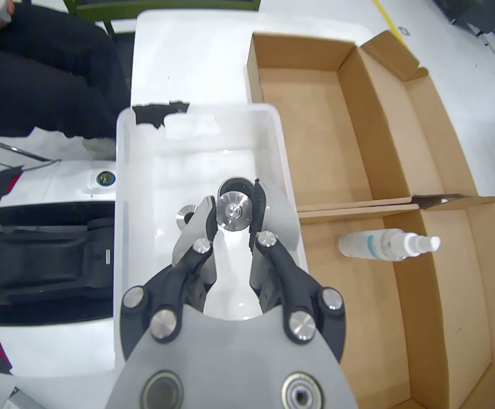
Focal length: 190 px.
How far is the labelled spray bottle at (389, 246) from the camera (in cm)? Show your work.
Physical size ≈ 3.9 cm
Opposite edges: (389, 228), (389, 260)
Size in the image = 260 - 228 = 32 px
Depth = focal length * physical size / size in the image = 190 * 3.9 / 32 = 23.2 cm
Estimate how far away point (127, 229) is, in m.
0.19
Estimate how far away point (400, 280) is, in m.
0.29
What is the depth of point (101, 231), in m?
0.56
